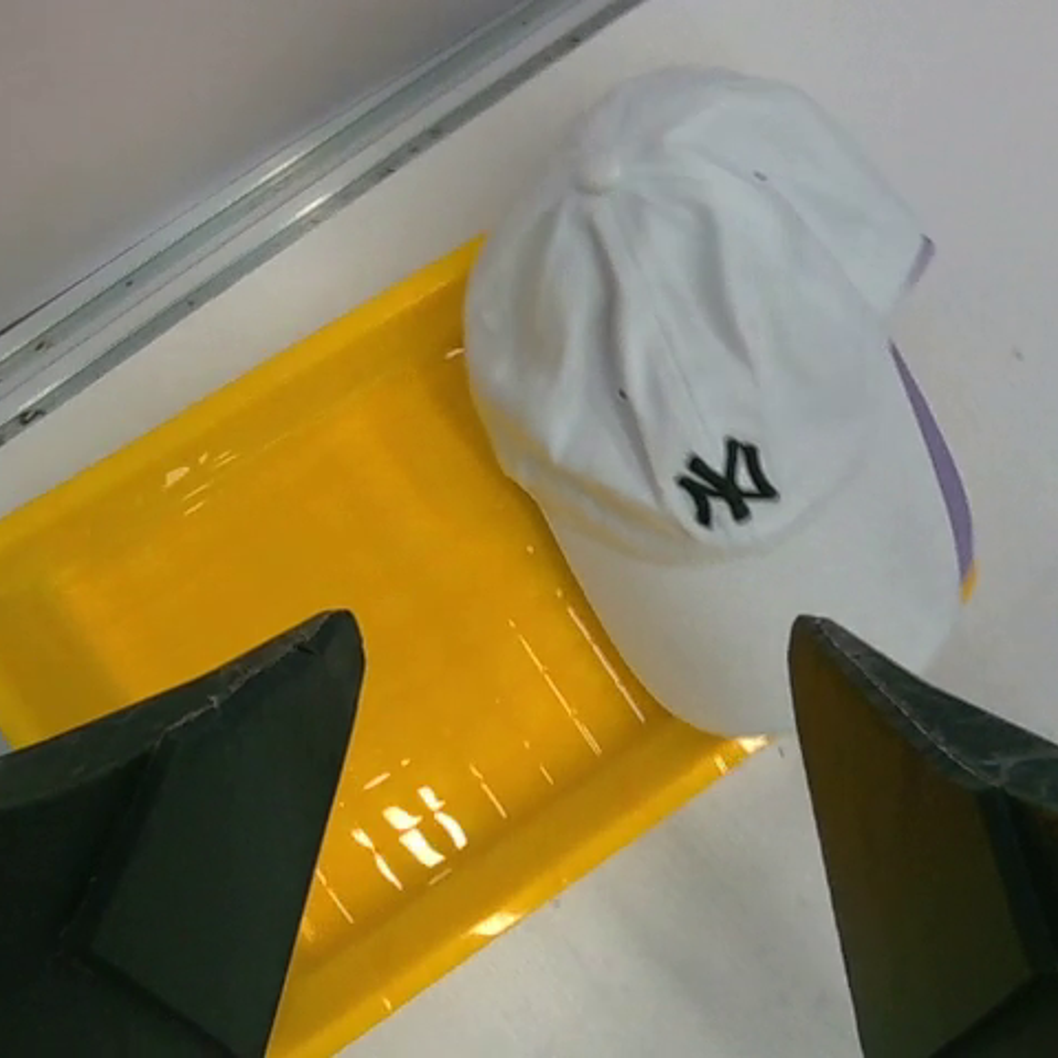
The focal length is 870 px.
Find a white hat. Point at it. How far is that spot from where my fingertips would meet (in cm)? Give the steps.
Where the fingertips would meet: at (571, 634), depth ≈ 14.9 cm
White hat: at (695, 391), depth ≈ 30.2 cm
Forward = object depth - fingertip depth = 30.2 - 14.9 = 15.3 cm
Right of the fingertips ≈ 3.8 cm
Down from the fingertips ≈ -6.8 cm
Straight-line distance = √(forward² + right² + down²) = √(15.3² + 3.8² + (-6.8)²) = 17.2 cm
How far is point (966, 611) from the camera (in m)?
0.452
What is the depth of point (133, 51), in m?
0.333
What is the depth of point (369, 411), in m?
0.410
